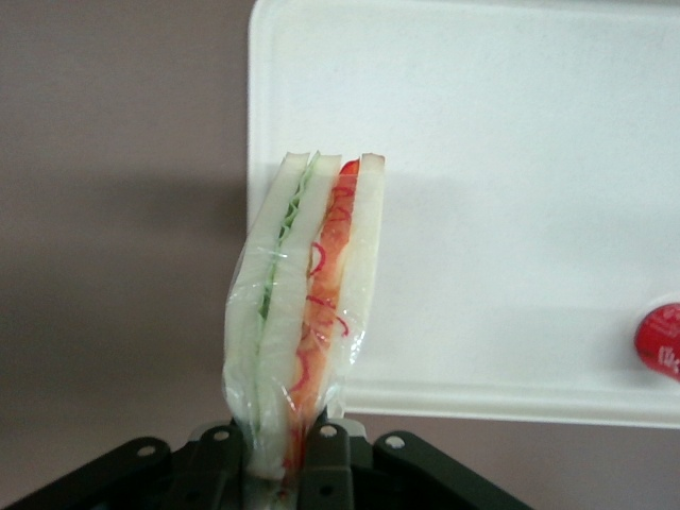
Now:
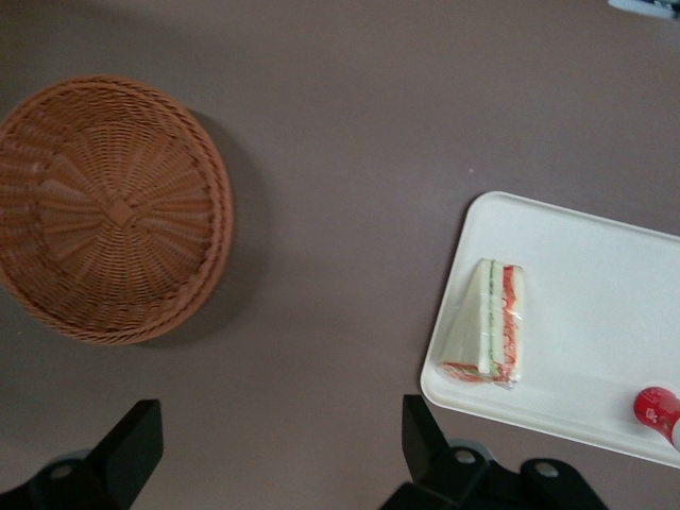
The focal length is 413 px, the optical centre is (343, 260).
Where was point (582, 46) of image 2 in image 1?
out of view
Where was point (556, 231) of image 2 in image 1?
[444, 36]
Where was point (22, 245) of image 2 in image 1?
out of view
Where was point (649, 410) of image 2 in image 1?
[664, 350]
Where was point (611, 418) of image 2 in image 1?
[597, 369]
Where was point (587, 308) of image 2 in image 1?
[530, 184]
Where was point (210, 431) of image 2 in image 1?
out of view
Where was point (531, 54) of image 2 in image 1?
out of view
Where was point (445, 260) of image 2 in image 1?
[242, 145]
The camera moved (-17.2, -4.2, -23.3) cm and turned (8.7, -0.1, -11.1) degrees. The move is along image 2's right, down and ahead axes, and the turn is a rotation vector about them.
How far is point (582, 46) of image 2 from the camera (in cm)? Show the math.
Same point in image 1: out of view, so can't triangulate
Depth ≈ 45.9 cm
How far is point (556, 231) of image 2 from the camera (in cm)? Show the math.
Same point in image 1: (444, 36)
Lens distortion: small
Without the rotation = (444, 36) rotated by (-8.7, 0.1, 11.1) degrees = (471, 133)
Shift in y = 133 - 231 = -98 px
Pixels from centre = 133 - 260 = -127 px
Depth = (focal length · move down - pixels from centre · move ahead) / shift = (413 · (-4.2) - (-127) · (-23.3)) / (-98) = (-1734.6 - 2959.1) / (-98) = -4693.7 / (-98) = 47.9 cm
